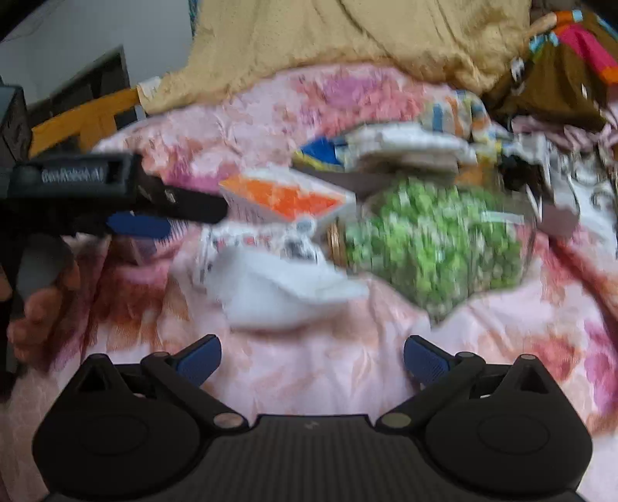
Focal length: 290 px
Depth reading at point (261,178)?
11.2 inches
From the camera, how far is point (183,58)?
37.8 inches
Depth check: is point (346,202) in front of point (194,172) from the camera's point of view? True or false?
true
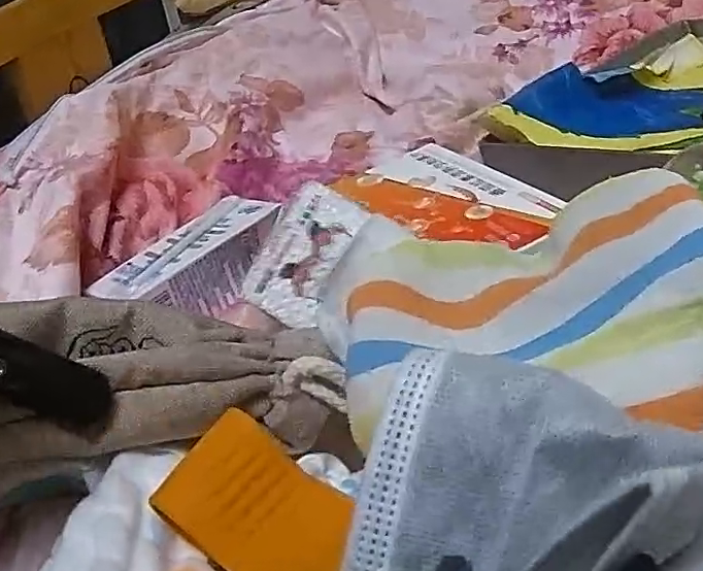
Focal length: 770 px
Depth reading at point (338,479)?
8.5 inches
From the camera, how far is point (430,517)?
4.9 inches
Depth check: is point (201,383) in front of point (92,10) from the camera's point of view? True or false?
true
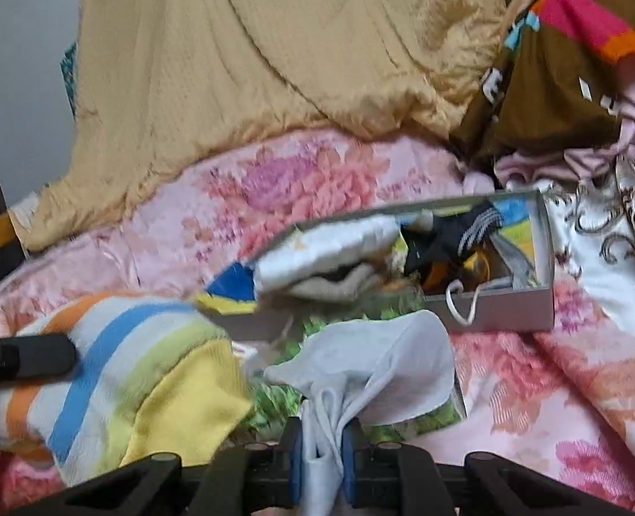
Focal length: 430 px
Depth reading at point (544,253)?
14.7 inches
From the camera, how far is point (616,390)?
7.3 inches
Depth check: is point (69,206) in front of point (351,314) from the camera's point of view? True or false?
false
